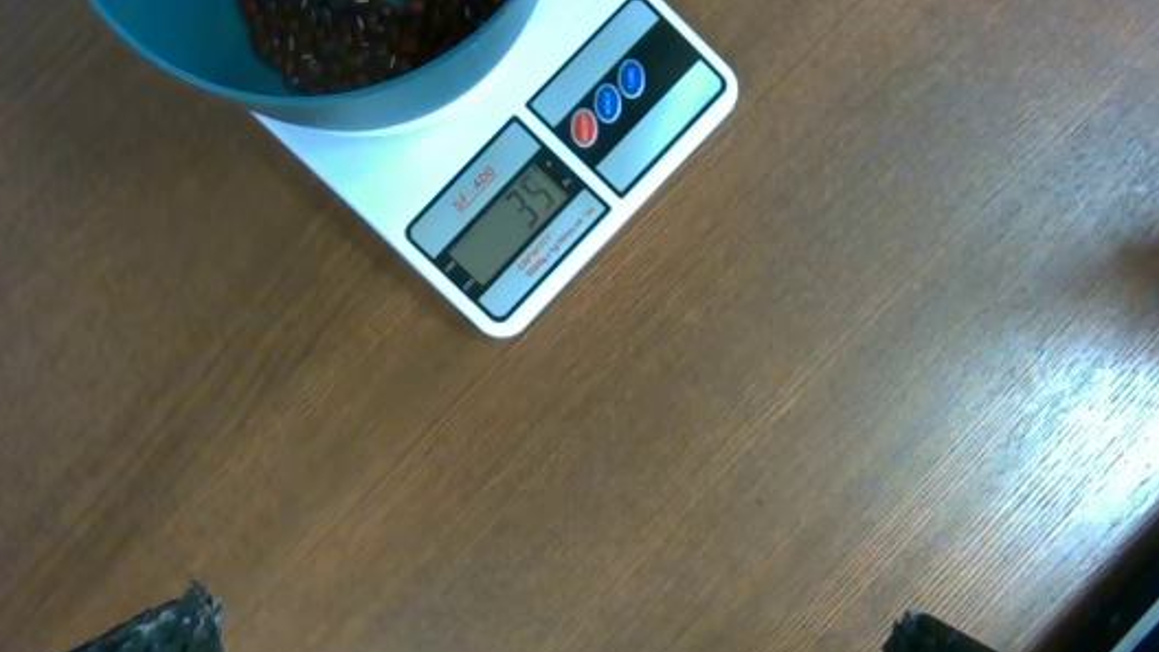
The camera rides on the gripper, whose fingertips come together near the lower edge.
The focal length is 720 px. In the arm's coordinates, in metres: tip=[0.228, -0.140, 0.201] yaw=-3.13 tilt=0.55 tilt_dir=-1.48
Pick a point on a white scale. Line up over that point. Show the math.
White scale: at (497, 187)
Going straight down, the gripper lands at: (583, 517)
Error right in the image ≈ -0.036 m
Error up in the image ≈ 0.136 m
Image right, in the arm's axes = (cos(yaw), sin(yaw)) = (cos(-3.13), sin(-3.13)) = (-1.000, -0.012)
Image up, in the arm's axes = (-sin(yaw), cos(yaw)) = (0.012, -1.000)
Move = error right * image right + error up * image up = -0.036 * (-1.000, -0.012) + 0.136 * (0.012, -1.000) = (0.038, -0.136) m
New position = tip + move = (0.228, -0.140) + (0.038, -0.136) = (0.266, -0.276) m
Length of the move = sqrt(0.038^2 + (-0.136)^2) = 0.141 m
Already lined up (within 0.02 m)? 0.141 >= 0.02, so no
